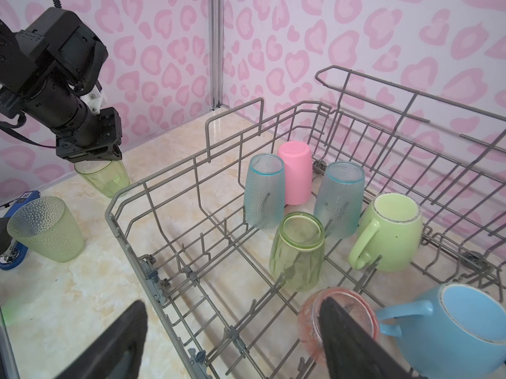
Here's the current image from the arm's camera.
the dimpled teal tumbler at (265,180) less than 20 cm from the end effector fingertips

no

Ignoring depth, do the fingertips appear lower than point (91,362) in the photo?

no

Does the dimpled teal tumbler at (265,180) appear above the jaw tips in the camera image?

yes

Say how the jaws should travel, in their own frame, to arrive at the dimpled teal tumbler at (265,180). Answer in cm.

5.9 cm right, 5.2 cm down and 24.8 cm forward

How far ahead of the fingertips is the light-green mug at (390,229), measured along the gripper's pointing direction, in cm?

17.9 cm

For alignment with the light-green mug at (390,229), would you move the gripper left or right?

right

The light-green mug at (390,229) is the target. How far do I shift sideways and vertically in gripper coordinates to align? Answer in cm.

22.5 cm right and 9.1 cm down

